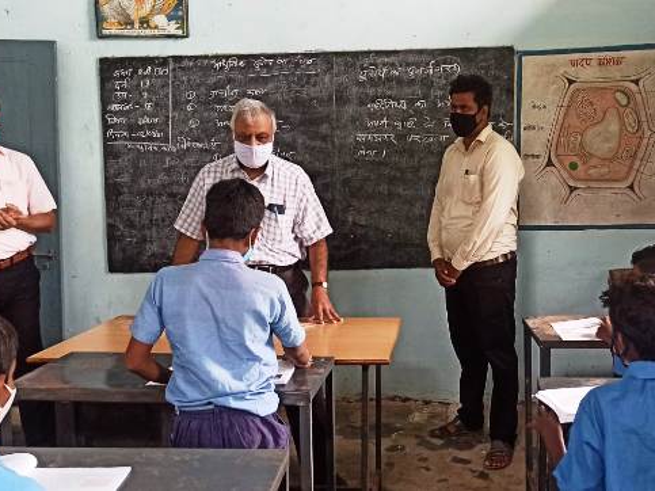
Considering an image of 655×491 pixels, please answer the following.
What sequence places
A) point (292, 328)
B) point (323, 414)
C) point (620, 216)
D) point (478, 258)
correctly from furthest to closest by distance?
point (620, 216) → point (478, 258) → point (323, 414) → point (292, 328)

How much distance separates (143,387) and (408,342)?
245 cm

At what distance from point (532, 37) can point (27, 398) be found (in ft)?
10.2

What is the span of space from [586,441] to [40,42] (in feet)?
12.7

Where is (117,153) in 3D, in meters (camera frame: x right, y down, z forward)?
(-1.17, -0.51, 4.66)

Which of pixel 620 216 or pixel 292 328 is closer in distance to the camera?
pixel 292 328

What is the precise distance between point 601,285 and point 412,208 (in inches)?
44.3

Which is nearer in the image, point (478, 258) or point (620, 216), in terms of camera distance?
point (478, 258)

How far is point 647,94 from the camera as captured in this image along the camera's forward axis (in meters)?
4.21

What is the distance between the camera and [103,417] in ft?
9.17

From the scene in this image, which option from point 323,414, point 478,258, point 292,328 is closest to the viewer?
point 292,328

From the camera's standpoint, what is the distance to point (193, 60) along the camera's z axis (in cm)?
455

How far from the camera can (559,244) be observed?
14.5ft

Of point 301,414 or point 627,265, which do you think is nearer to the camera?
point 301,414

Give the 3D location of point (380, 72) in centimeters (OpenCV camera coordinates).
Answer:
(29, -93, 441)

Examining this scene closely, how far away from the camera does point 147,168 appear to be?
4.65 meters

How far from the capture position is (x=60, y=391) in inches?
94.7

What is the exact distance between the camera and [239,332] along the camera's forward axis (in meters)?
2.16

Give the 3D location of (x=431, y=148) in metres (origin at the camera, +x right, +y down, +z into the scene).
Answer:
(0.57, -0.53, 4.42)

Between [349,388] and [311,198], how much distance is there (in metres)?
1.64

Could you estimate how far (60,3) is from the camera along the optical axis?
15.1 feet

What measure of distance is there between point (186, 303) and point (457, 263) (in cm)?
172

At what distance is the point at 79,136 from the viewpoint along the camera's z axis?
4.68m
